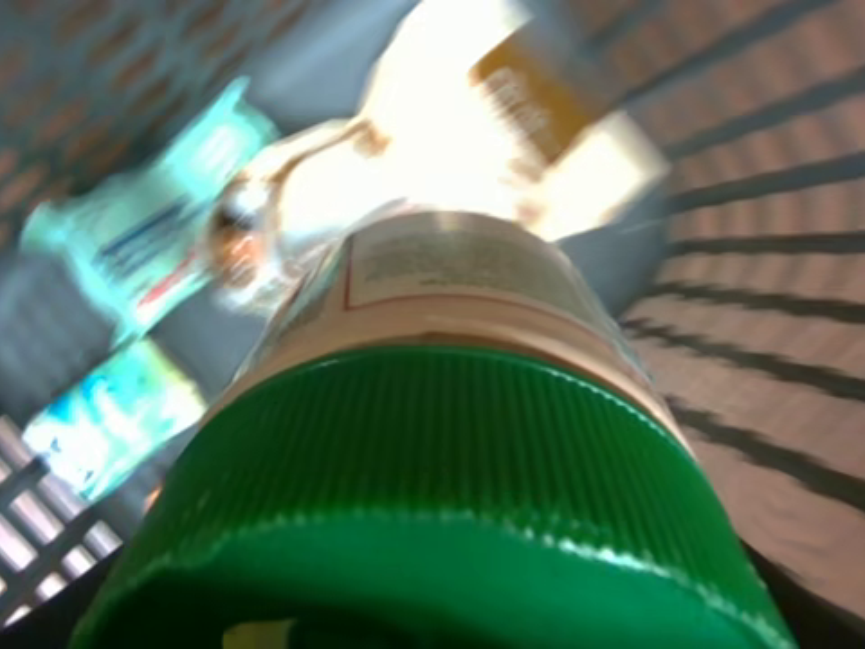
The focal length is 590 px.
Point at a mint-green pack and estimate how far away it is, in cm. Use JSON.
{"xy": [127, 231], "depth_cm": 27.8}
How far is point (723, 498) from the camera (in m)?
0.195
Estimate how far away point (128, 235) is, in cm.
27.8
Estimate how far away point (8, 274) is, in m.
0.294
